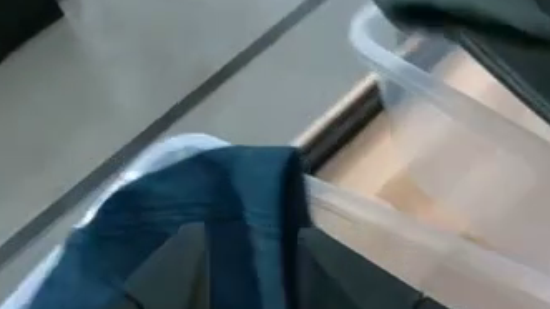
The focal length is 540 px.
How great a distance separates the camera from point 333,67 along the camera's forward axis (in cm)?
187.5

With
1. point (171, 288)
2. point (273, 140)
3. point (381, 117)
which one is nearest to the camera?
point (171, 288)

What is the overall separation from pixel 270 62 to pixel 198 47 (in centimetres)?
33.6

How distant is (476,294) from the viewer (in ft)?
0.81

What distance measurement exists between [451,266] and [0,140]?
2.12 metres

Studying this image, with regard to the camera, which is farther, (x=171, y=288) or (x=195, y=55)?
(x=195, y=55)

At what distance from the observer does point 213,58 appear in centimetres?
204.9

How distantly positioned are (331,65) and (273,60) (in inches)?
8.53

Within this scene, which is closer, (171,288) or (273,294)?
(171,288)

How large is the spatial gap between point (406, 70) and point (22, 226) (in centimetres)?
168.6

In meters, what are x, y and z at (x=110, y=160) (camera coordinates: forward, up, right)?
(1.823, -0.020, -0.576)

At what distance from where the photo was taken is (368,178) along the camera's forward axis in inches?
18.70

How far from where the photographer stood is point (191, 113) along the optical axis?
1880 mm

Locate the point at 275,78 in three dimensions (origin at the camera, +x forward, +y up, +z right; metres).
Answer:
(1.901, 0.264, -0.007)

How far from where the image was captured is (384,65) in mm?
334

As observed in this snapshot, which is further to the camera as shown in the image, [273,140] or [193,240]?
[273,140]

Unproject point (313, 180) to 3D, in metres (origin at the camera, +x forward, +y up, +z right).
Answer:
(0.289, -0.014, 0.019)

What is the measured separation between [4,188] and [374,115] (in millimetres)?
1728

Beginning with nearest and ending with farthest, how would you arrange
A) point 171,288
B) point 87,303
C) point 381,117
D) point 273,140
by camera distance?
1. point 171,288
2. point 87,303
3. point 381,117
4. point 273,140

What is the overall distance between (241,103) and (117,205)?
1.58m

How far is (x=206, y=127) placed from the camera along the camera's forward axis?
5.981 feet

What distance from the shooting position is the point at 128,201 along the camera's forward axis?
0.963 feet

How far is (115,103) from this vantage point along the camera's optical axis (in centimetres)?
201.0
